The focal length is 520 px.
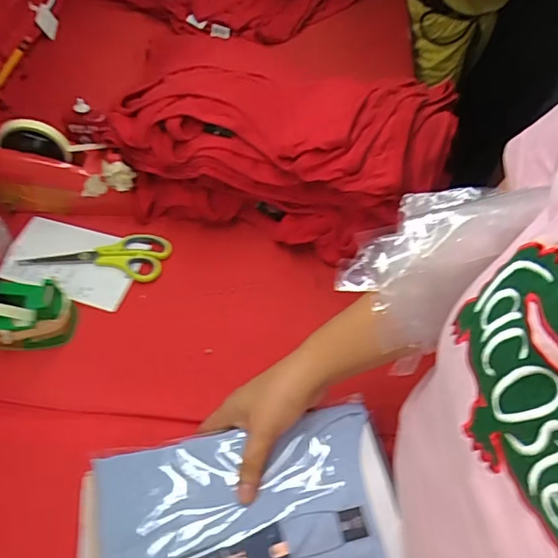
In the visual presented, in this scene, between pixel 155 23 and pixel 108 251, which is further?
pixel 155 23

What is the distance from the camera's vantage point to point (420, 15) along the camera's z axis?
121.6 cm

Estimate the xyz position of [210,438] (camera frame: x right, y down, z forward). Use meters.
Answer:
(-0.065, 0.152, 0.491)

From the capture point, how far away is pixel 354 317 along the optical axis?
0.47 metres

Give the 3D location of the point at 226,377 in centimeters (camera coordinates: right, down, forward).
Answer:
(-6.2, 11.6, 60.8)

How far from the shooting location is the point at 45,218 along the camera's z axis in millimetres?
707

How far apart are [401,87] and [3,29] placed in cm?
66.3

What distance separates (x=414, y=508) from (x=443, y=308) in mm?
167

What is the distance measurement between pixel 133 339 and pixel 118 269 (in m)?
0.10

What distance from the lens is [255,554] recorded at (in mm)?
428

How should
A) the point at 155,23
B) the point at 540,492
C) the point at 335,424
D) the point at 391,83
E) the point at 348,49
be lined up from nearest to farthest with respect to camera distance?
the point at 540,492, the point at 335,424, the point at 391,83, the point at 155,23, the point at 348,49

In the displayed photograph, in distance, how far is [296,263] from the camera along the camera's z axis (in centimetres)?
68.9

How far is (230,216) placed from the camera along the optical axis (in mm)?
714

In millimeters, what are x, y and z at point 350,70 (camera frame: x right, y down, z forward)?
(162, -473, 1180)

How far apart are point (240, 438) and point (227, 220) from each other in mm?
326

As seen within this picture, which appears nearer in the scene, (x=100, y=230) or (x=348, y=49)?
(x=100, y=230)

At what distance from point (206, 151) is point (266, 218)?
0.12 m

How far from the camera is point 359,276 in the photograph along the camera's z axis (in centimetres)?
37.4

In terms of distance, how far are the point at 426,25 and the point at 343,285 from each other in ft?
3.45

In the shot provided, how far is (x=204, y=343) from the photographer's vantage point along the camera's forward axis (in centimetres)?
63.0

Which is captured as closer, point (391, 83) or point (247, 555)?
point (247, 555)

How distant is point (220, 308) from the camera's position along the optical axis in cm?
65.7

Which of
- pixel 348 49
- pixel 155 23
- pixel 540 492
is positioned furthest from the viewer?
pixel 348 49
